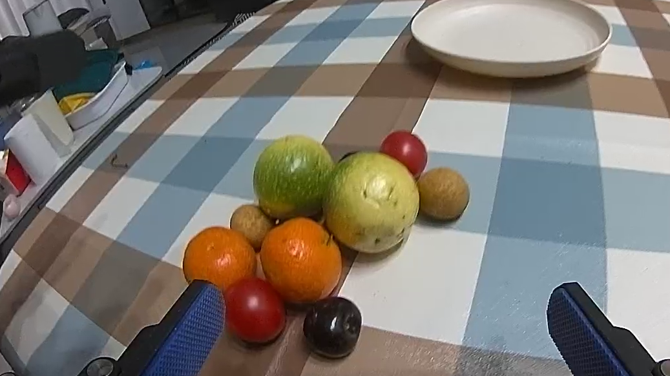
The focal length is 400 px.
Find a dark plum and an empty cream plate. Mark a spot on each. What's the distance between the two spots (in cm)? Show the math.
Dark plum: pixel (333, 325), depth ≈ 15.9 cm
Empty cream plate: pixel (510, 31), depth ≈ 37.0 cm
Gap in the image plane ≈ 25.8 cm
Depth gap = 37.0 - 15.9 = 21.1 cm
Distance = sqrt(gap in the image plane^2 + depth gap^2) = sqrt(25.8^2 + 21.1^2) = 33.3 cm
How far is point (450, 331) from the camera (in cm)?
16.5
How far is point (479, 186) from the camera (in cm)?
22.8
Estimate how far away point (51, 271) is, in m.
0.239
